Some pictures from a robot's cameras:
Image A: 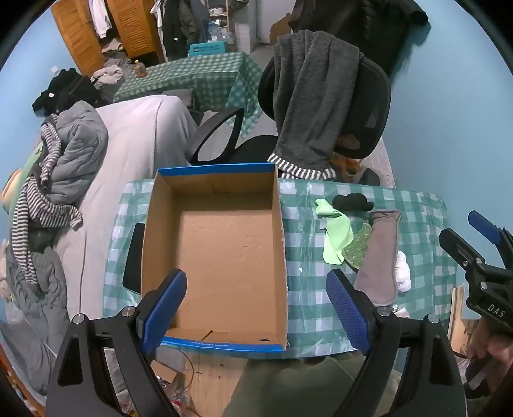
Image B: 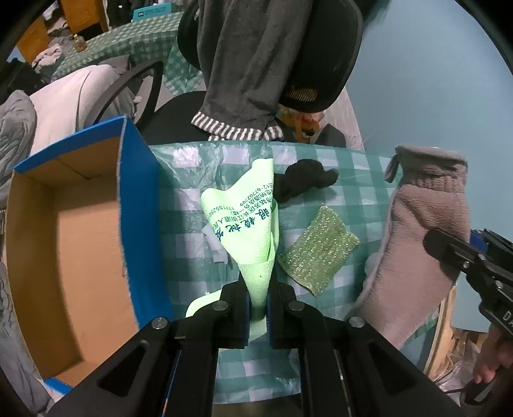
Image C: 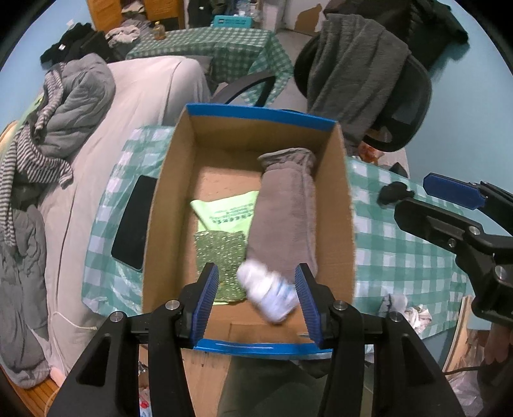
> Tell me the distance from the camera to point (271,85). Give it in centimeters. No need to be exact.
58 cm.
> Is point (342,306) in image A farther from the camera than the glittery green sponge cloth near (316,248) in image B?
No.
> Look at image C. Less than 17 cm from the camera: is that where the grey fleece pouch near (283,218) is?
No.
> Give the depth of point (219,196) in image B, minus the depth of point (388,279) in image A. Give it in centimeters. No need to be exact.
-19 cm.
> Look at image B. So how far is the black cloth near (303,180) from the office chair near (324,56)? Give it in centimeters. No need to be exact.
32 cm.
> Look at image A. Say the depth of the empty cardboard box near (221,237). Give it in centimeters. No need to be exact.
40 cm.
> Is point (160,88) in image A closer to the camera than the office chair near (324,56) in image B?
No.
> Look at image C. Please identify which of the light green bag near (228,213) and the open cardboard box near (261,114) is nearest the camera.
The open cardboard box.
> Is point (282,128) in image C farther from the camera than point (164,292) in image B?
Yes.
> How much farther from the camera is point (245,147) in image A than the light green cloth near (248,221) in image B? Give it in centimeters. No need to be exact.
64 cm.
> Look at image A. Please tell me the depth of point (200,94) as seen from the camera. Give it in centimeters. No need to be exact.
129 cm.
